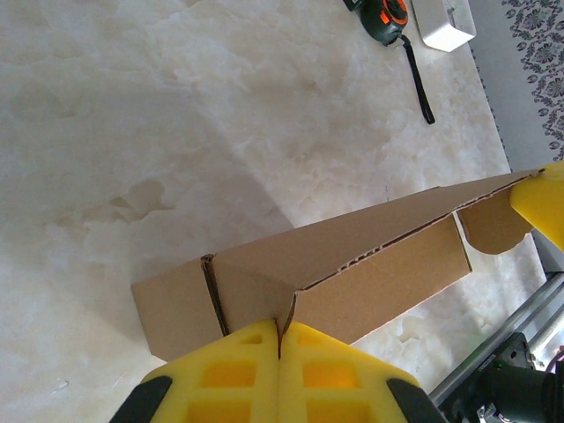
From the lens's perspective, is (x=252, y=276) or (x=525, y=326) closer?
(x=252, y=276)

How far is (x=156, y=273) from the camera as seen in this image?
252 mm

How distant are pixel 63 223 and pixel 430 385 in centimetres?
39.4

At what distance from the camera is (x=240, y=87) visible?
321 millimetres

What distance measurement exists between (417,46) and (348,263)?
1.676 feet

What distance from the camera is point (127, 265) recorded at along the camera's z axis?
0.243 metres

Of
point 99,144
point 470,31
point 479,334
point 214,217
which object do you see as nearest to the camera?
point 99,144

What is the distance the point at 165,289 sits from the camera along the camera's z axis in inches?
7.02

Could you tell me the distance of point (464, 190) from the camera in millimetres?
154

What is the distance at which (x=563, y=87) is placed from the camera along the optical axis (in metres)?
0.556

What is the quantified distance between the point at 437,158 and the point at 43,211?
1.481 feet

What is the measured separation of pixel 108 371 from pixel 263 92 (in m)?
0.265

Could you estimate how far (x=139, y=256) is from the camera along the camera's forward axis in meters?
0.249

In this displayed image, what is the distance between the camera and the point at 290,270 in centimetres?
9.3

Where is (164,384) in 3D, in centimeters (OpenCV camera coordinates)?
(-2.0, 3.0, 6.1)

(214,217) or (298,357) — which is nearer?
(298,357)

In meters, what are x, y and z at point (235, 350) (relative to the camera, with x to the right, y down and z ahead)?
(-0.009, 0.029, 0.074)
